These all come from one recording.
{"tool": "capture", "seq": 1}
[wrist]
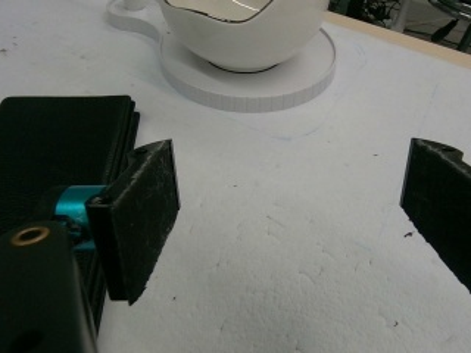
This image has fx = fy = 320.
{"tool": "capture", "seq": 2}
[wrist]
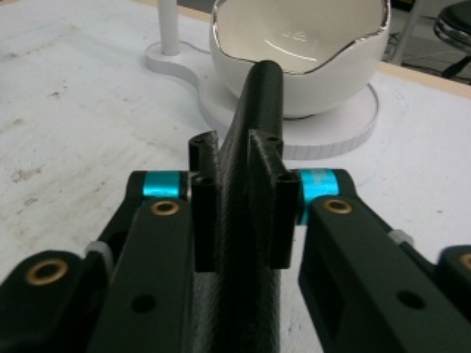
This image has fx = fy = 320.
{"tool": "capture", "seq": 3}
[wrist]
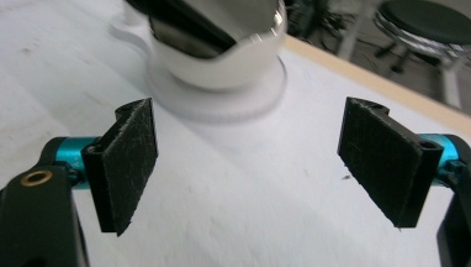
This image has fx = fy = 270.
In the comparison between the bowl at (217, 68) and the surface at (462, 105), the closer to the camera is the bowl at (217, 68).
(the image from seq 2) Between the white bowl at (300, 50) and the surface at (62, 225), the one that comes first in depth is the surface at (62, 225).
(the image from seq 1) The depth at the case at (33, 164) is 0.203 meters.
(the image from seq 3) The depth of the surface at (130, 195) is 0.084 meters.
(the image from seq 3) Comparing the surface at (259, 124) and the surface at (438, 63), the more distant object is the surface at (438, 63).
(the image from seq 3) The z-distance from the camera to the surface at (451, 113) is 0.365 meters.
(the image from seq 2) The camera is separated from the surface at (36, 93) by 0.311 meters.
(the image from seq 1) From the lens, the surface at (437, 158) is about 0.086 meters away.
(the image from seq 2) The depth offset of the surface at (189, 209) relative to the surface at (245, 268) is -0.020 meters.
